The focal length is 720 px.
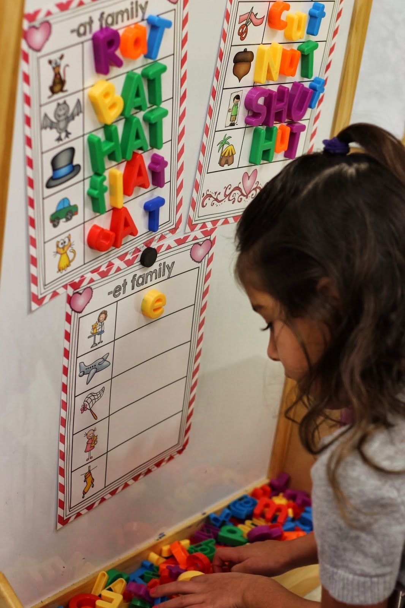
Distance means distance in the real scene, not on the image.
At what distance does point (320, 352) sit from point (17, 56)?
1.29ft

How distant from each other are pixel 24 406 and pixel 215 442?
1.38ft

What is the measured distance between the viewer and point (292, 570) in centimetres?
113

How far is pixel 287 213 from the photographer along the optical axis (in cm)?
69

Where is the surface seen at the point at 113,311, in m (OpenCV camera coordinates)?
(-0.11, 0.01, 0.85)

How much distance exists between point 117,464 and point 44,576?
17 cm

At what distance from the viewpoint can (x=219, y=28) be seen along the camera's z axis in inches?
31.9

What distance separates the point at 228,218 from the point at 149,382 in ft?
0.80

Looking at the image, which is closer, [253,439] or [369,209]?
[369,209]

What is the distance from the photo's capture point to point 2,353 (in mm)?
755

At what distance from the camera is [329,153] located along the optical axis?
0.71 metres

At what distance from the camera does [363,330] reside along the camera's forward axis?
66cm

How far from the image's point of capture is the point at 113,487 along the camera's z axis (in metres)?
0.99

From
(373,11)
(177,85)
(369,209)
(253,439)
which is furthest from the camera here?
(253,439)

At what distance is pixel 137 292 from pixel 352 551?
385 mm

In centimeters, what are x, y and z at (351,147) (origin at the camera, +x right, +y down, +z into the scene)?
(22, -23, 106)

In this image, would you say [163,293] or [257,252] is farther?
[163,293]

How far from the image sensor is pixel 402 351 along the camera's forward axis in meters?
0.69

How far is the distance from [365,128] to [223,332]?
41 cm

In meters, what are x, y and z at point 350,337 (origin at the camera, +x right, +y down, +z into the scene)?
(0.14, 0.03, 0.67)

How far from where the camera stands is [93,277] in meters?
0.80

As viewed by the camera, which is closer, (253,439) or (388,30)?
(388,30)

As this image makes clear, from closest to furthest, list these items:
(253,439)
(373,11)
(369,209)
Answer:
(369,209) → (373,11) → (253,439)
